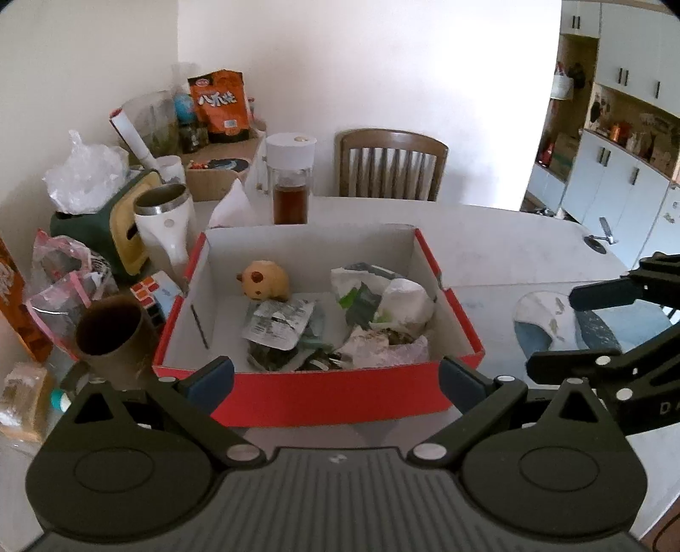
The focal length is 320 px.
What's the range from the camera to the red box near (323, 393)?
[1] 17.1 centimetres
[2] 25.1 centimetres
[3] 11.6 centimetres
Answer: [2]
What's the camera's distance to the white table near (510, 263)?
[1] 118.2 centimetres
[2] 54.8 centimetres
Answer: [2]
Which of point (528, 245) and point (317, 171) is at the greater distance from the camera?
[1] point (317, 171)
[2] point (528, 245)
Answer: [1]
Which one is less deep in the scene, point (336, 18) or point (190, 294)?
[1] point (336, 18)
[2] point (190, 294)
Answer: [2]
